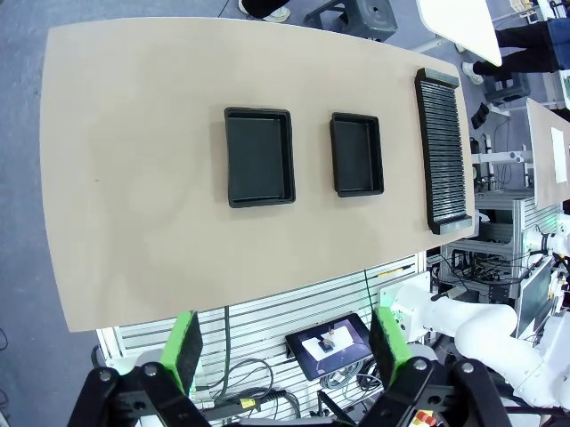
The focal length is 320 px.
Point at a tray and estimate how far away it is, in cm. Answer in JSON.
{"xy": [258, 133], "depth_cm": 63.4}
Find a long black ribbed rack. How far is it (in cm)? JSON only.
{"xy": [448, 217], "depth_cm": 88.3}
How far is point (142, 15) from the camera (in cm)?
122.1
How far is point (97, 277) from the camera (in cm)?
51.2
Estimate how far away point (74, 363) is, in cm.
118.9
